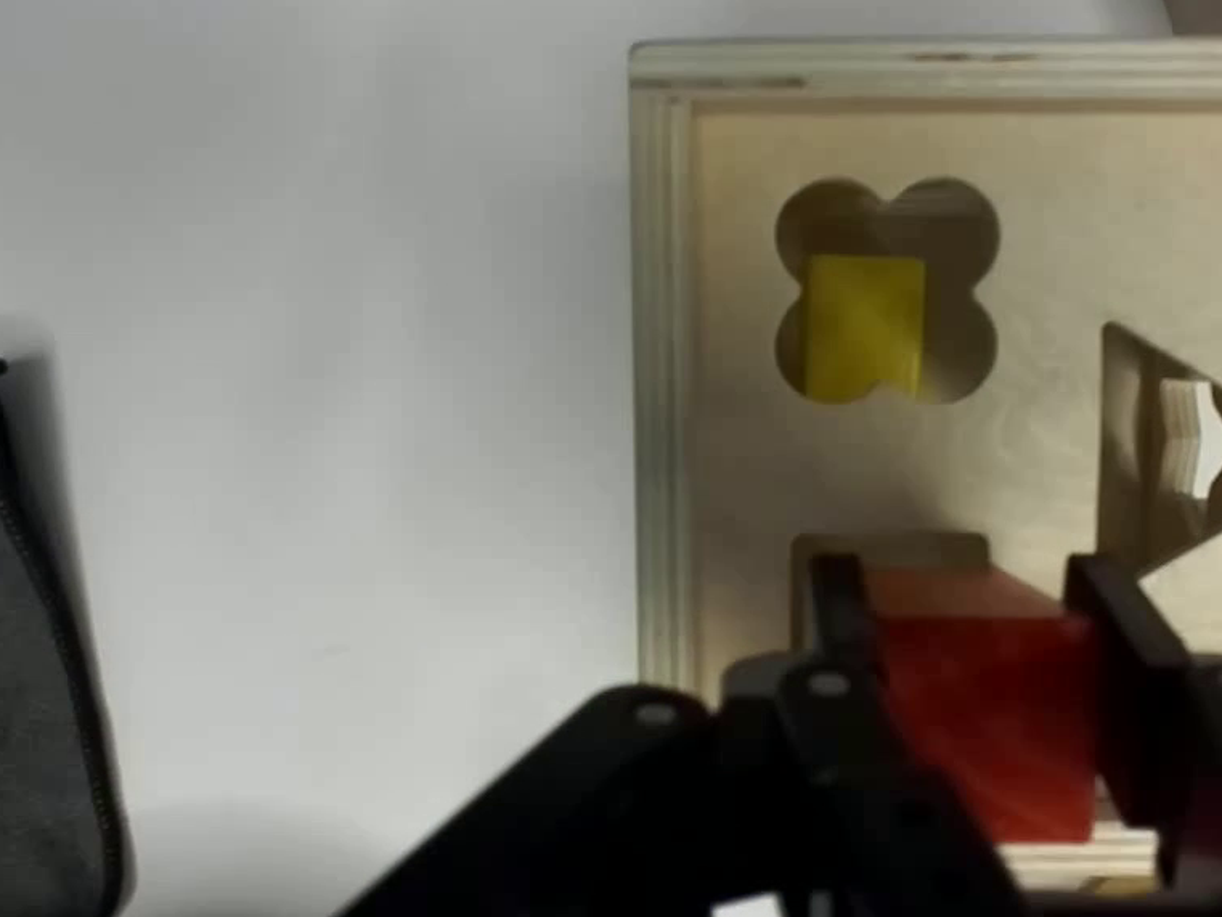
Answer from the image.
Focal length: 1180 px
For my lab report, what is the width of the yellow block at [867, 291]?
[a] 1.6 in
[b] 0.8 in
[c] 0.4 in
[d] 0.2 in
b

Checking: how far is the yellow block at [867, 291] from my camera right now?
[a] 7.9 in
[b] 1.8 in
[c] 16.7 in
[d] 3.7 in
a

